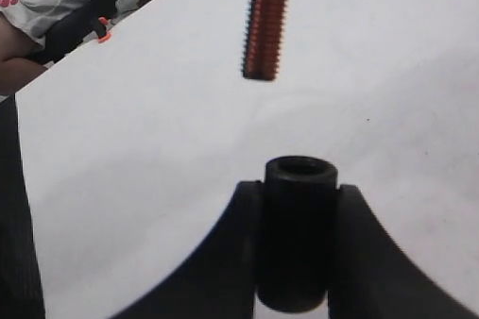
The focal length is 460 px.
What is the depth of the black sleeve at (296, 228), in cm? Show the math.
True span ≈ 3.7 cm
Edges: (292, 313), (300, 155)
Span in the image = √((300 - 292)² + (313 - 155)²) = 158 px
Distance from the camera = focal length × true span / span in the image = 460 × 3.7 / 158 = 10.8 cm
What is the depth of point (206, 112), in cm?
41.5
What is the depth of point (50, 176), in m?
0.445
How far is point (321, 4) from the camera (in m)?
0.457
